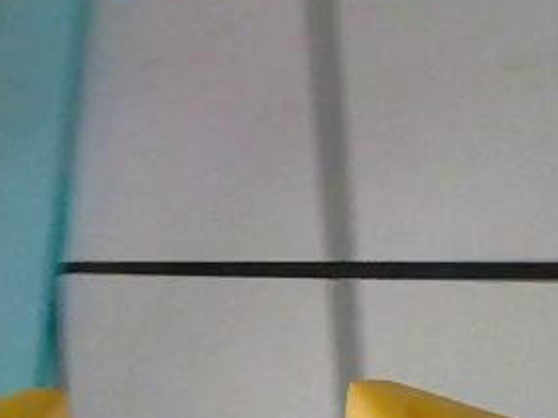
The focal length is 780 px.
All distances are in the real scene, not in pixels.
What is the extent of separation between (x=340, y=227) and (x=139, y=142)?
6.7 centimetres

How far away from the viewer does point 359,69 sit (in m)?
0.18

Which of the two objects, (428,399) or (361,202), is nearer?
(428,399)

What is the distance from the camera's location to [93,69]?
0.739ft

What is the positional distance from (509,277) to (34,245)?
147mm

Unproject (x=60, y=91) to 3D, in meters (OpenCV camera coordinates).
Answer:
(-0.068, -0.036, 0.234)

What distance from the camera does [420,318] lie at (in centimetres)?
17.4

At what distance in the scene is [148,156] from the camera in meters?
0.21

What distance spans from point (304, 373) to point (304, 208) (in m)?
0.04

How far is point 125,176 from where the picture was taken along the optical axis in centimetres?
22.0

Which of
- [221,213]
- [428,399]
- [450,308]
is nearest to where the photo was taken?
[428,399]

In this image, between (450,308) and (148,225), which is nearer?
(450,308)

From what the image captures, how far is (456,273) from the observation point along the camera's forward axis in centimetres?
16.9

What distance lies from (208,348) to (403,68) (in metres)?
0.09

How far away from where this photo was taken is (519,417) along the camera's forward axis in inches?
6.46

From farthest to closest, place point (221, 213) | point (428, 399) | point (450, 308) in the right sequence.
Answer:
point (221, 213) → point (450, 308) → point (428, 399)

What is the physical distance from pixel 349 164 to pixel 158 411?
0.09m

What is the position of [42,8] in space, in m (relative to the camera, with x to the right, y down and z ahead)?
(-0.075, -0.064, 0.237)

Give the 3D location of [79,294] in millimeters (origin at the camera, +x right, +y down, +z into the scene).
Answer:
(-60, 26, 232)

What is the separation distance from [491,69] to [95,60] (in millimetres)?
116

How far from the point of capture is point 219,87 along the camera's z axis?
0.20 meters

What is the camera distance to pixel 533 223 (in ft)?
0.53
